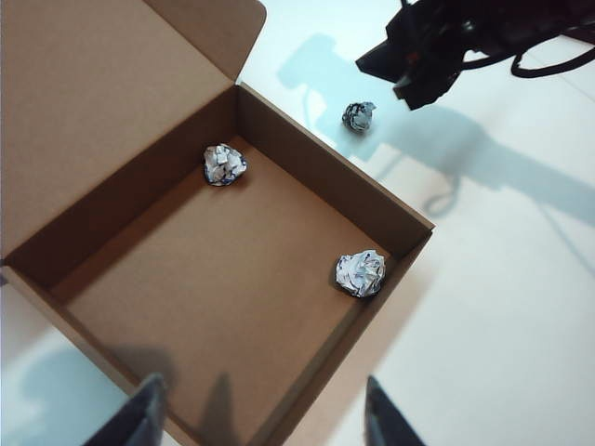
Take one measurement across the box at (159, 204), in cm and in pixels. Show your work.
Actual size ≈ 20.5 cm
Edge pixels: (50, 318), (261, 98)
Size in the image = √((261 − 50)² + (318 − 98)²) = 305 px
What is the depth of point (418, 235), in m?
0.31
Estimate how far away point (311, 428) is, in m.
0.29
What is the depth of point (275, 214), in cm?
35.1
